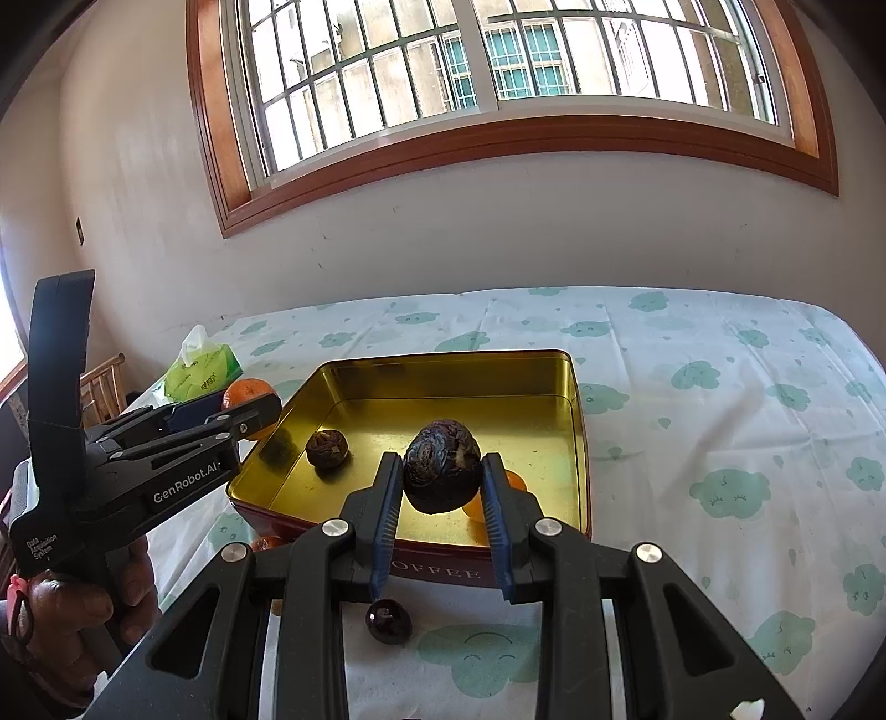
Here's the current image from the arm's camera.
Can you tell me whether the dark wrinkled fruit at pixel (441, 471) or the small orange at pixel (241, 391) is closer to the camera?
The dark wrinkled fruit.

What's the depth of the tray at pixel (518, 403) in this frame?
Approx. 30.1 cm.

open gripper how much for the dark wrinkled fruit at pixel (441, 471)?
Approx. 2.7 cm.

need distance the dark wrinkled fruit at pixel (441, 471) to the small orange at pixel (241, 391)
Approx. 15.2 cm.

